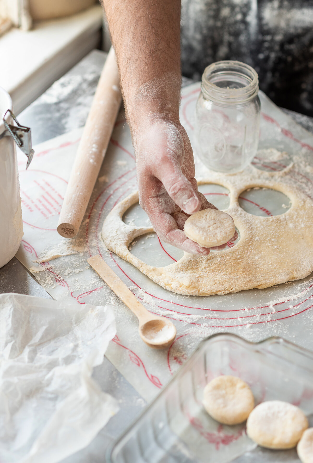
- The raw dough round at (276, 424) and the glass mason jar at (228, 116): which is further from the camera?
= glass mason jar
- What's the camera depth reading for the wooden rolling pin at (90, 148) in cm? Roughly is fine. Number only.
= 83
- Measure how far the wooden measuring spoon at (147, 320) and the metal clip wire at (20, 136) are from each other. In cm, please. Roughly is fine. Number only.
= 23
